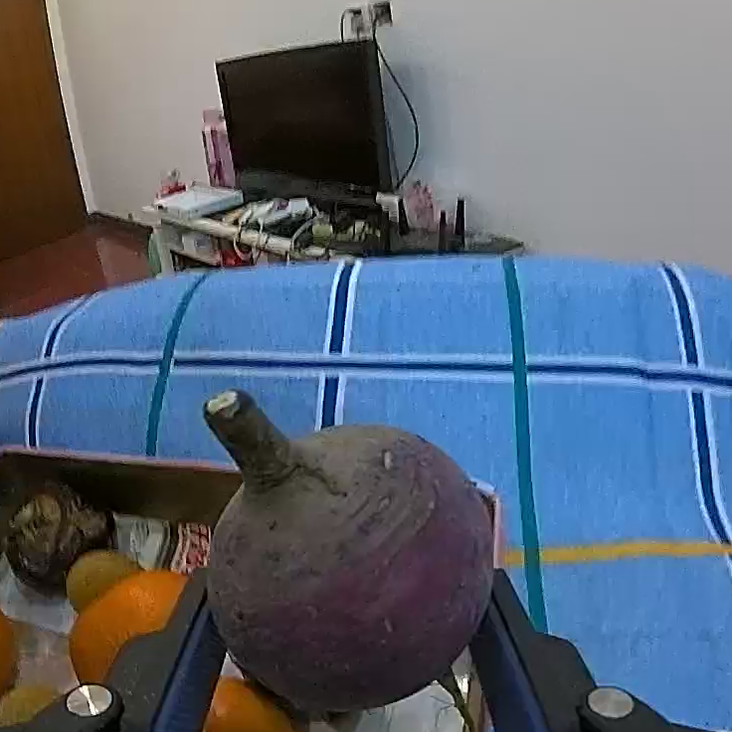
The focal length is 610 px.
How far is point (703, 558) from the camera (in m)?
0.19
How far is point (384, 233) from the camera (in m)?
1.47
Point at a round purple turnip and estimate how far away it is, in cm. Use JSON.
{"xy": [350, 550], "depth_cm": 8.5}
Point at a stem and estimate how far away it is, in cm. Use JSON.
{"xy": [240, 425], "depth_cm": 8.8}
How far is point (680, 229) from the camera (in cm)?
113.3
